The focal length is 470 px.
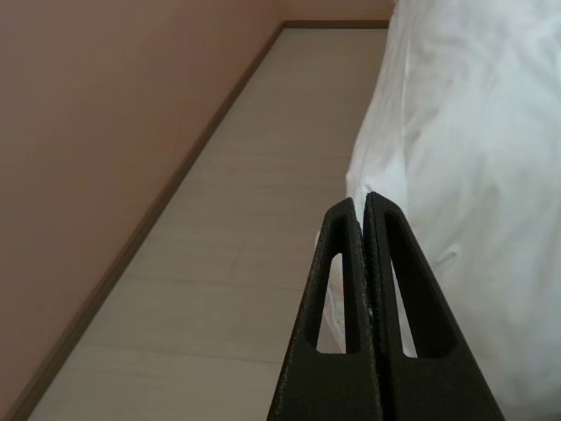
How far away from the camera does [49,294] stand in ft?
3.072

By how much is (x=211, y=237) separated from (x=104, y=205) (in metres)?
0.265

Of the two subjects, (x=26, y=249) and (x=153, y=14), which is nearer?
(x=26, y=249)

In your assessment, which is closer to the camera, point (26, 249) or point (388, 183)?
point (388, 183)

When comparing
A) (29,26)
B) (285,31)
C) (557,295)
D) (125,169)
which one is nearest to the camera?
(557,295)

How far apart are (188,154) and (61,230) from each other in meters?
0.605

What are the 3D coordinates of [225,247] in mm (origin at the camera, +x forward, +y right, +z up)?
(1179, -132, -92)

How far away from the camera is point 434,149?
454 mm

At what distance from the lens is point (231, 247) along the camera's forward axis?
1.177m

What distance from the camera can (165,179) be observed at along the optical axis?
1.370 meters

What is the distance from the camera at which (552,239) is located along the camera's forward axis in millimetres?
432

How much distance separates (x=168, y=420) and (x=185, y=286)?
12.98 inches

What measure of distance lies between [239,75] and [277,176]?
70.4 centimetres

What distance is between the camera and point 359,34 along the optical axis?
7.797 feet

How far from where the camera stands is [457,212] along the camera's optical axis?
17.74 inches

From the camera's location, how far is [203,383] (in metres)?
0.877

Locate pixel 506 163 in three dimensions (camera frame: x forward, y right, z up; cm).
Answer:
(43.0, 21.8, 4.6)

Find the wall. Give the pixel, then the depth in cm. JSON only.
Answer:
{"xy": [3, 184], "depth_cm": 82.5}
